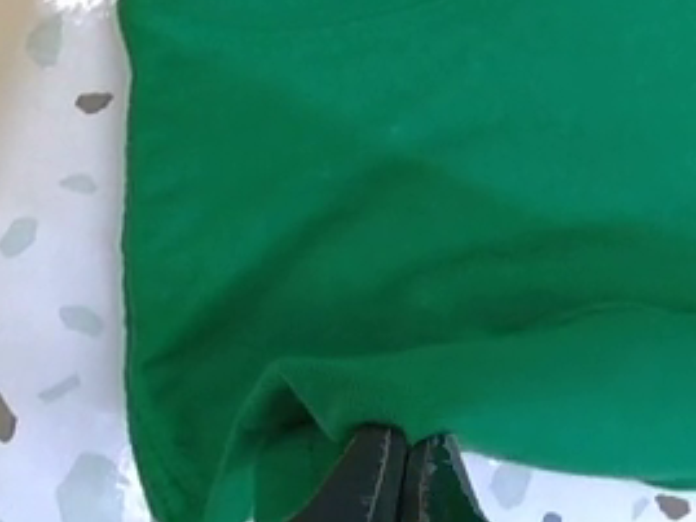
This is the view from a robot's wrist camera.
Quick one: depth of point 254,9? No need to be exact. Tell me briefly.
Relative to the camera, point 254,9 sits at a depth of 27cm.
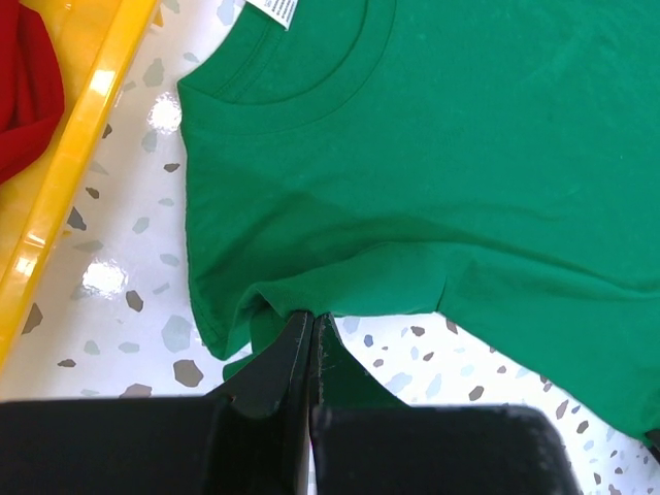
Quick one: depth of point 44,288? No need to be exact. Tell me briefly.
Relative to the camera, point 44,288 sits at a depth of 22cm.
